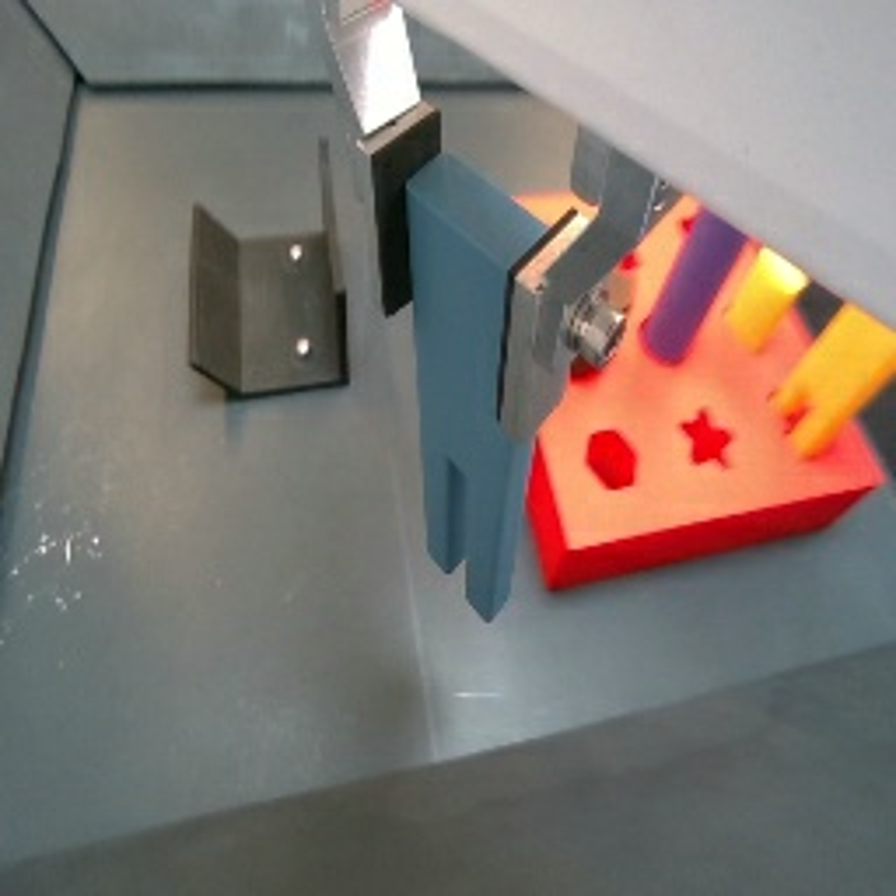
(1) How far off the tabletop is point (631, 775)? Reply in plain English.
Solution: It's 1.5 in up.
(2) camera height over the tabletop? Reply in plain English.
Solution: The camera is at 13.0 in.
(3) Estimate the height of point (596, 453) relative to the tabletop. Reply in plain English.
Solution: Its height is 1.2 in.
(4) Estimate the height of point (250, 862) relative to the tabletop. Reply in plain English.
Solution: Its height is 1.3 in.
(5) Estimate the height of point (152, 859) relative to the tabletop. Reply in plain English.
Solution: Its height is 0.8 in.
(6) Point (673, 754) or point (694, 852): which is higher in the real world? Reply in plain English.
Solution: It's point (694, 852).
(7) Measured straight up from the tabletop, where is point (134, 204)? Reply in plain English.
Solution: Its height is 0.0 in.
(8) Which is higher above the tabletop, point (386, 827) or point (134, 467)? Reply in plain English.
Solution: It's point (386, 827).
